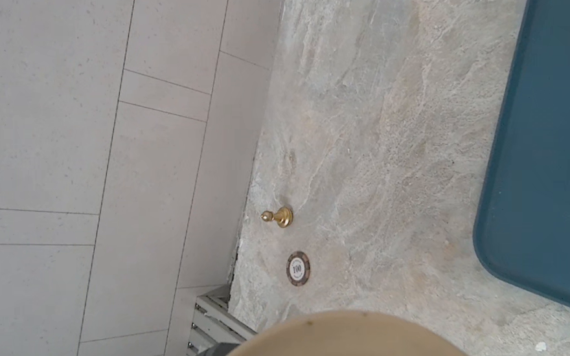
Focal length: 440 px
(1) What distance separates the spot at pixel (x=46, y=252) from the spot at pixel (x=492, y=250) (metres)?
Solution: 0.507 metres.
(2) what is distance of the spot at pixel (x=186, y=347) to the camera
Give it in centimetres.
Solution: 70.9 centimetres.
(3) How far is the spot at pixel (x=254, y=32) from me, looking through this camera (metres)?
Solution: 0.674 metres.
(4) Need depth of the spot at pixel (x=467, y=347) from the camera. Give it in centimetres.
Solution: 37.8 centimetres.
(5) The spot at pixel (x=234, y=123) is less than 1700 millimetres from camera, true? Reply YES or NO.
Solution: YES.
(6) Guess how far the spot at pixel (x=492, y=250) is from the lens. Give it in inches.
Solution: 14.3 inches.
